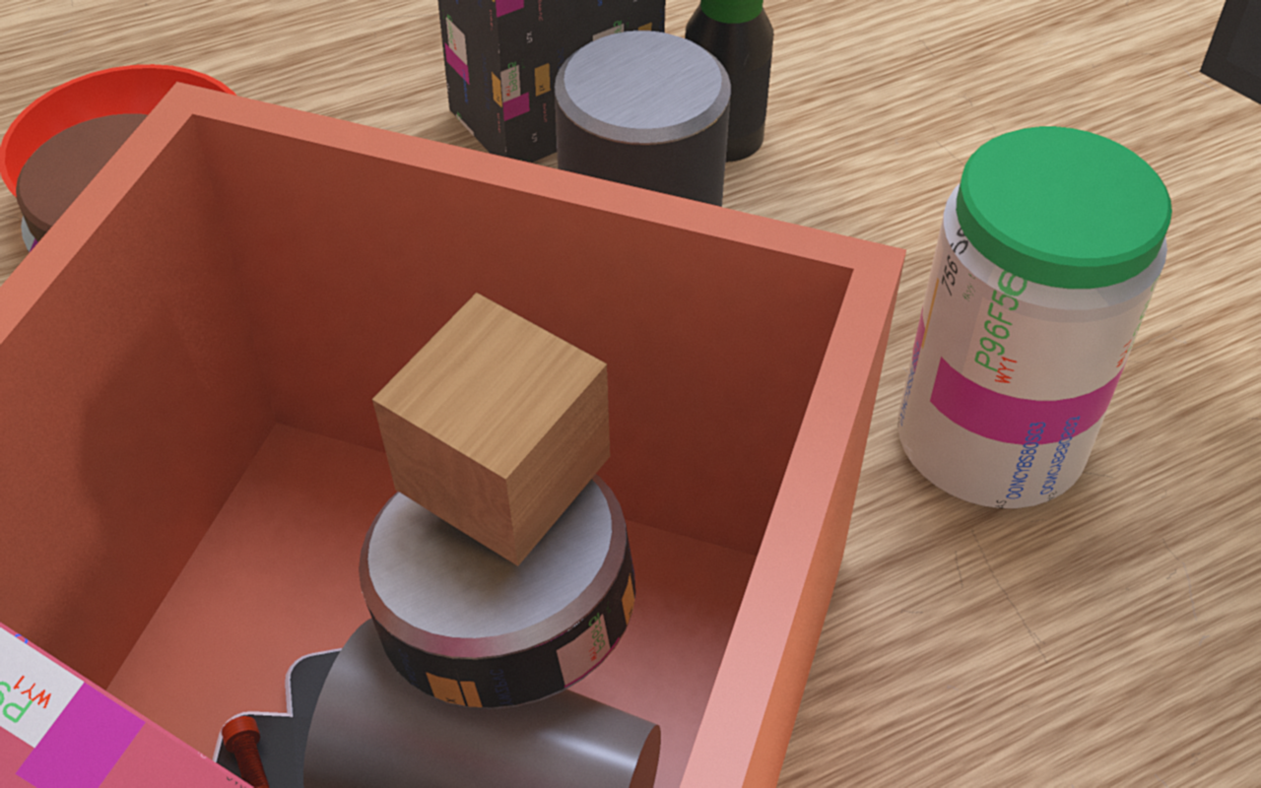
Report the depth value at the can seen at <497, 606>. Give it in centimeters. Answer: about 44.3 centimeters
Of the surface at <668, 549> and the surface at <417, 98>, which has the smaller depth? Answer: the surface at <668, 549>
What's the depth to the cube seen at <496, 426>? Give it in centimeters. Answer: about 42.5 centimeters
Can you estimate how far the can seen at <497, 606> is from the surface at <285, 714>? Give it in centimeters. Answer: about 13.8 centimeters
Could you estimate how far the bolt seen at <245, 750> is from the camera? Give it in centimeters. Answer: about 51.6 centimeters
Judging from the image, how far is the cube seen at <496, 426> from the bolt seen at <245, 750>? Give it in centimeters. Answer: about 17.5 centimeters
